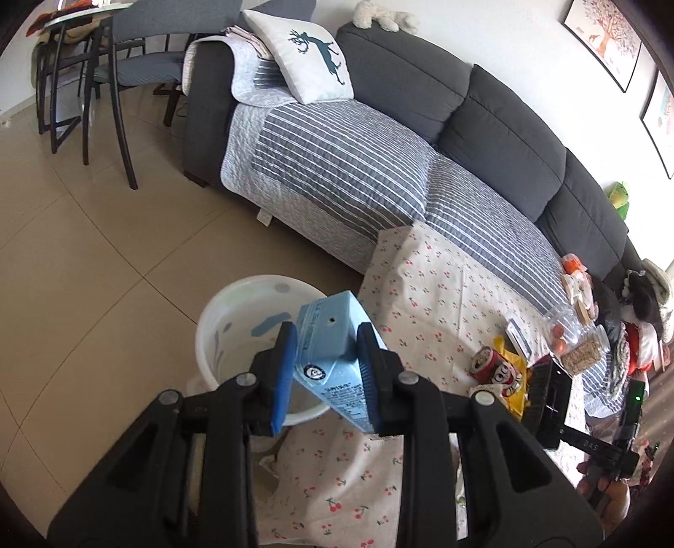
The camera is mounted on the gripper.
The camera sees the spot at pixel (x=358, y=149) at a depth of 55 cm.
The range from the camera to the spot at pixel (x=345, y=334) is 12 cm.
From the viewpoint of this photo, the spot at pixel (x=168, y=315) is 53 cm away.
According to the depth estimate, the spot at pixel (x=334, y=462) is 21 cm from the camera.
